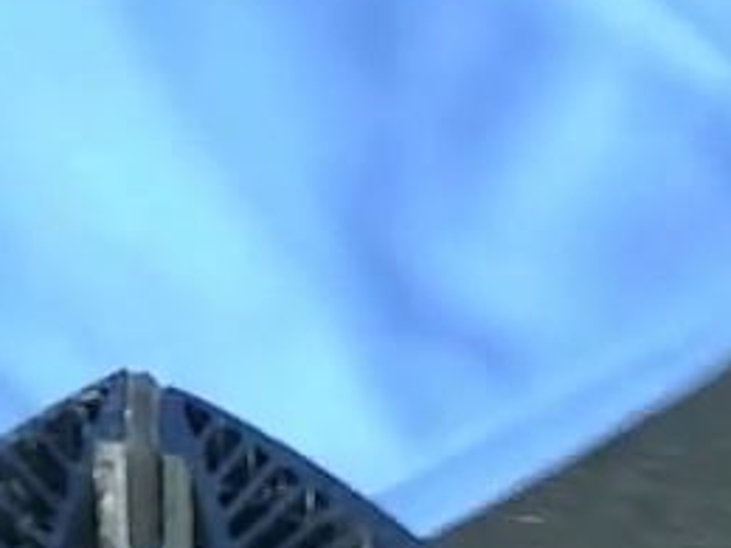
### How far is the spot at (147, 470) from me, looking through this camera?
0.122 meters

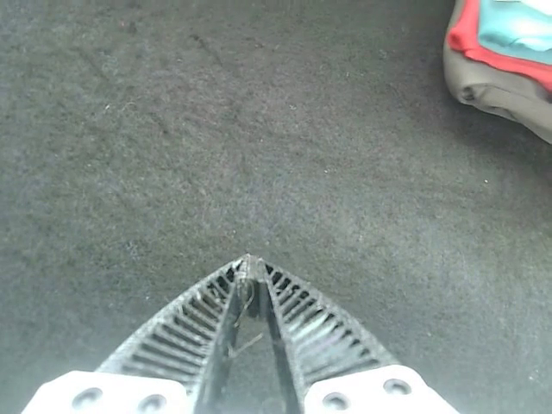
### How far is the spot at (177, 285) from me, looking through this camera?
0.167 meters

